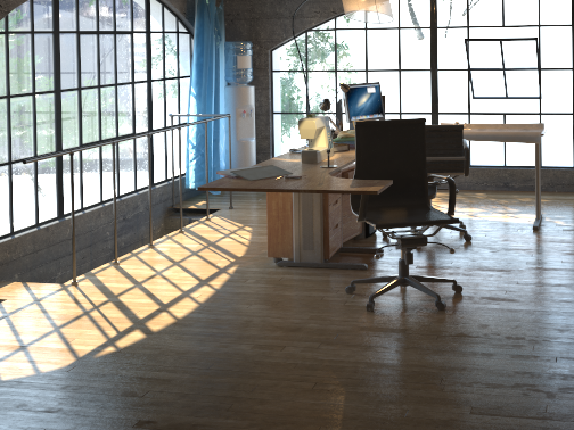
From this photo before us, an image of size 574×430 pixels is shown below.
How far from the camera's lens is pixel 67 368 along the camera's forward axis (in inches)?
192

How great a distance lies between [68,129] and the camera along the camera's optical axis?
107 ft

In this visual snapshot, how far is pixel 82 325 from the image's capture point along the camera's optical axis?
18.2ft

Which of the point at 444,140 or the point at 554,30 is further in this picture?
the point at 554,30

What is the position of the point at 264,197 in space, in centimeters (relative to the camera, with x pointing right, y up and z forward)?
(-21, 17, 959)

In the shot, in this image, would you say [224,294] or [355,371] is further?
[224,294]

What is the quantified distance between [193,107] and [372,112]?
2023 mm

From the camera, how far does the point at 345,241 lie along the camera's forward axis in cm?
748

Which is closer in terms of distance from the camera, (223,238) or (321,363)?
(321,363)

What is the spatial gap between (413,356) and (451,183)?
1.24 metres

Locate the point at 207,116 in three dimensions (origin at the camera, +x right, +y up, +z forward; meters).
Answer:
(-0.70, 0.87, 8.93)

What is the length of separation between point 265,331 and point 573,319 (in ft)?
5.30

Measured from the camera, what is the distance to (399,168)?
5973 millimetres

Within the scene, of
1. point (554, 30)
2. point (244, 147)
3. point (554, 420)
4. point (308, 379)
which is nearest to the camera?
point (554, 420)

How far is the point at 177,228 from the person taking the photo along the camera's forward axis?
29.9 feet

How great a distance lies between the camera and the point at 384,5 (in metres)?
7.74

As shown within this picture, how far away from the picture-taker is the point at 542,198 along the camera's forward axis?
29.9ft

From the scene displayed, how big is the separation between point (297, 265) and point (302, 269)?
0.06 meters

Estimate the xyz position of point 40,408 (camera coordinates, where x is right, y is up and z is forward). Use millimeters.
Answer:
(-1004, -780, 4374)

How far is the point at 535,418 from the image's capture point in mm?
4051

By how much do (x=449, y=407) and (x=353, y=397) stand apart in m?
0.41

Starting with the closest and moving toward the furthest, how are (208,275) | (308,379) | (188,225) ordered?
(308,379) < (208,275) < (188,225)

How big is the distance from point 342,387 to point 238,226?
3797mm
